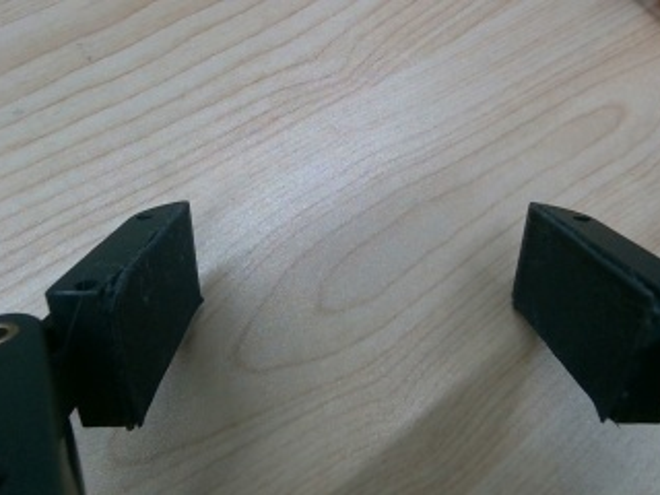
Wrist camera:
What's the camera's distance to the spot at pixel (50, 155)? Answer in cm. I'd say 11.7 cm.
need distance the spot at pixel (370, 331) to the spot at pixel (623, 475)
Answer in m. About 0.058 m apart.
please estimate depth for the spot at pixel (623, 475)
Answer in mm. The depth is 89 mm.
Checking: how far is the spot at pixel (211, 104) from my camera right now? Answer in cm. About 12.5 cm.
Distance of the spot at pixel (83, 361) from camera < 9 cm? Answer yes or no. yes
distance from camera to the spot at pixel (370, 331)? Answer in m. It's 0.101 m away.
